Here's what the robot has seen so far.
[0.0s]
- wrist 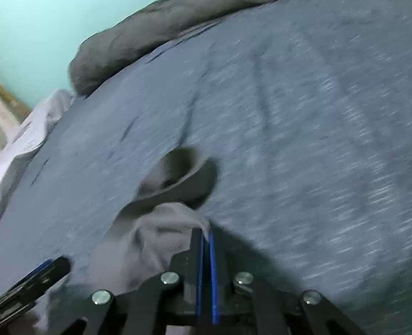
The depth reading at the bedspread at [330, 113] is 0.197 m.
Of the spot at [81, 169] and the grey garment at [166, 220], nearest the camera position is the grey garment at [166, 220].
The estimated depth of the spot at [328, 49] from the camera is 0.271 m.
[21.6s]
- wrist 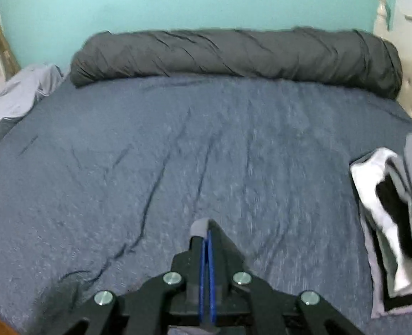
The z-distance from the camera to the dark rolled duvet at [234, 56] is 0.893 m.
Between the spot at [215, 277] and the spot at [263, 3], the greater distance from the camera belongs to the spot at [263, 3].
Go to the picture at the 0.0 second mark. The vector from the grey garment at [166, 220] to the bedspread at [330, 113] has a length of 0.193 m.
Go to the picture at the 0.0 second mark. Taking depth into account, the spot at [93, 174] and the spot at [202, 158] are 0.250 m apart.
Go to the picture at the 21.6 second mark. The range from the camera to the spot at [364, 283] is 0.301 m.
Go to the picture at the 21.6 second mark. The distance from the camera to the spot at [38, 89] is 1.015 m.
